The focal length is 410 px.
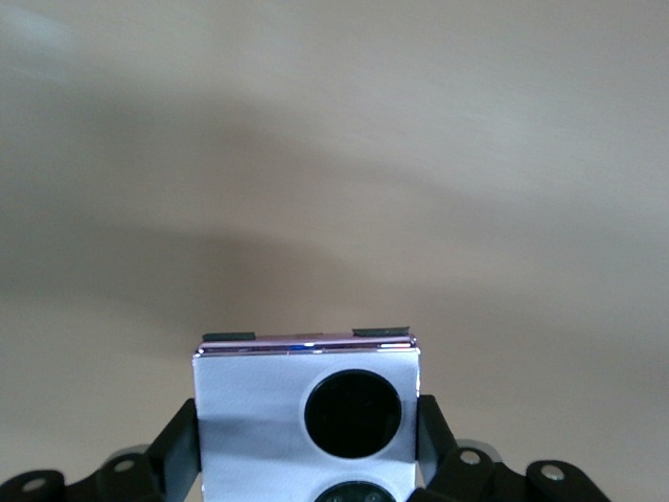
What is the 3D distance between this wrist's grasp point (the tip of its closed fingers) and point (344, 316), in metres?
0.12

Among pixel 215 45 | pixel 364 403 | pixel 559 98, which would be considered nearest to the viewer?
pixel 364 403

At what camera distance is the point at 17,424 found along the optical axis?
29.4 cm

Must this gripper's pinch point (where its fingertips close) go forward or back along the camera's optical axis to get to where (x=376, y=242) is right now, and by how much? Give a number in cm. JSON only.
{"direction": "forward", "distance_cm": 10.4}

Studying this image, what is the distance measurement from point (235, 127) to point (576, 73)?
207 mm

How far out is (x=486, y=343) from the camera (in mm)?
300

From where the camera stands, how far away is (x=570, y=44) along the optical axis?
23.6 centimetres

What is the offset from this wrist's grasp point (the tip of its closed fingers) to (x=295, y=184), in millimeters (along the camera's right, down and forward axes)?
(-16, -106, 88)

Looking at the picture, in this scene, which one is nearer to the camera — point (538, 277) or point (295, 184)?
point (295, 184)

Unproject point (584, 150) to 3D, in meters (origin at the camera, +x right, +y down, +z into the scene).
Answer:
(0.158, -0.068, 0.258)

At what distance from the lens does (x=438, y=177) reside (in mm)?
257

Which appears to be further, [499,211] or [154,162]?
[499,211]

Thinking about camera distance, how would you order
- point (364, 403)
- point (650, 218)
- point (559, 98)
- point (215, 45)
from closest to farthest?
point (364, 403)
point (215, 45)
point (559, 98)
point (650, 218)

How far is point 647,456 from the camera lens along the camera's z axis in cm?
34.9

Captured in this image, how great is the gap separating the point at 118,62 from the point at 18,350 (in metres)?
0.20

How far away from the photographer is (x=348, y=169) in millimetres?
252

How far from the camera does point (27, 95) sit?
22.6 centimetres

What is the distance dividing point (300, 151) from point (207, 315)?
0.418 ft

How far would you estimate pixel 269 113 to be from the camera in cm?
23.8

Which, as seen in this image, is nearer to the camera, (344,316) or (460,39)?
(460,39)

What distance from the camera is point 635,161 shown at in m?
0.26

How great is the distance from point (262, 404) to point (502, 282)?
20.9 centimetres

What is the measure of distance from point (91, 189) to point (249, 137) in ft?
0.33

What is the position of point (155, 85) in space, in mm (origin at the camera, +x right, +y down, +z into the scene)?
(-104, -97, 228)

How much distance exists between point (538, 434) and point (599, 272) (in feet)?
0.47

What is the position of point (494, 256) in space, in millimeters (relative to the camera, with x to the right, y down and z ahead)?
(108, 1, 277)

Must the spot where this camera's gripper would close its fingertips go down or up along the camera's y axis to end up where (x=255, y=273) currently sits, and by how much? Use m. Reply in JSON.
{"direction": "up", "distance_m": 0.050}
